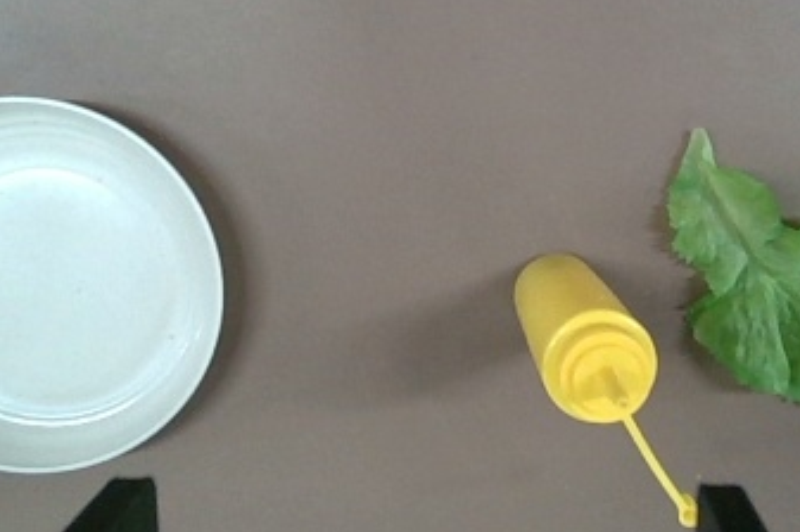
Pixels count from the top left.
Question: quick one: does the yellow squeeze bottle have to move left or right to line up with the gripper?
Answer: Left

Question: Would the fingertips undershoot the green lettuce leaf if the gripper advanced 800 mm?
Answer: Nope

Question: With the green lettuce leaf as the goal, is the required motion of the yellow squeeze bottle to the left or to the right in the image?
Answer: Right

